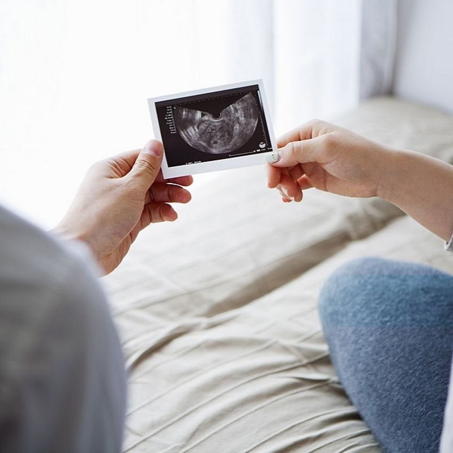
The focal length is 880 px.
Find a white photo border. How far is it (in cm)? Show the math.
Position in the image: (216, 162)
Endpoints: (157, 139), (271, 124)
Span in the image = sqrt((271 - 157)^2 + (139 - 124)^2) = 115 px
Real span: about 10.9 cm
Distance = focal length * real span / span in the image = 880 * 10.9 / 115 = 83.4 cm
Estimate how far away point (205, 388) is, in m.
0.79
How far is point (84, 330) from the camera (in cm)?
49.0
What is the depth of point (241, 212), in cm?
105.5
